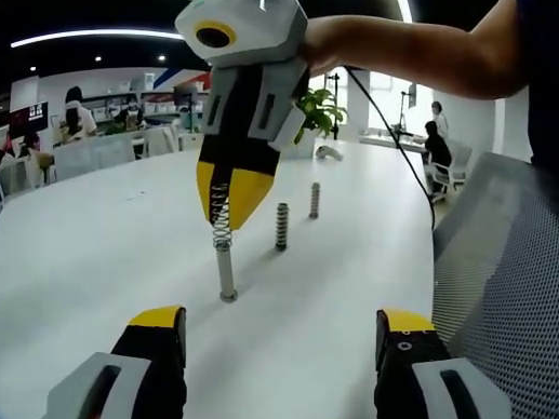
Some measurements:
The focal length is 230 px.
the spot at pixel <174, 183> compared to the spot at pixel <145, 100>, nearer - The spot at pixel <174, 183>.
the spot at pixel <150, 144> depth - 2.40 m.
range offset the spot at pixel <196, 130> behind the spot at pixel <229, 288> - 3.51 m.
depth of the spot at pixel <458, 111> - 3.12 m.
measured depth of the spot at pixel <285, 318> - 0.18 m.
